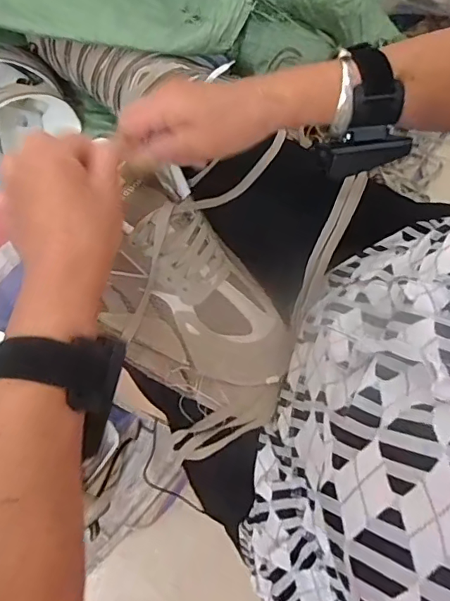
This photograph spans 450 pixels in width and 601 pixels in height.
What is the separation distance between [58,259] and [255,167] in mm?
206

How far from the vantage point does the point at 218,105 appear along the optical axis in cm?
31.2

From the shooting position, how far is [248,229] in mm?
630

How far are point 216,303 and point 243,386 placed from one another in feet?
0.21

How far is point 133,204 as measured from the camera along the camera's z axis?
0.38 meters

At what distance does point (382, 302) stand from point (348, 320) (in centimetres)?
2.5

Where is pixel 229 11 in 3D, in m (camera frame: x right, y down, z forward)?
(0.007, -0.438, 0.653)

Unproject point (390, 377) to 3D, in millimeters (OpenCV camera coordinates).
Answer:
(86, 35, 278)

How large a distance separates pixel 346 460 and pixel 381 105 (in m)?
0.23

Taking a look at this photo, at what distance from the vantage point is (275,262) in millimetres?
638

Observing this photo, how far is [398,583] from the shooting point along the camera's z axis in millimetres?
221

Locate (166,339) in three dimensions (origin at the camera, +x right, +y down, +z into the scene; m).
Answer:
(-0.047, 0.024, 0.389)

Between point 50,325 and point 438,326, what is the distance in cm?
19.9

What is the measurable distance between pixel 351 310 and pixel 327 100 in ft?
0.47

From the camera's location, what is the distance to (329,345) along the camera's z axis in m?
0.34

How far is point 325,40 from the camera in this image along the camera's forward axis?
764mm

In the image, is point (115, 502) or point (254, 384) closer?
point (254, 384)

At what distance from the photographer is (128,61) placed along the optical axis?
2.245 feet

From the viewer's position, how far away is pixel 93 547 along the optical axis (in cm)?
79.1
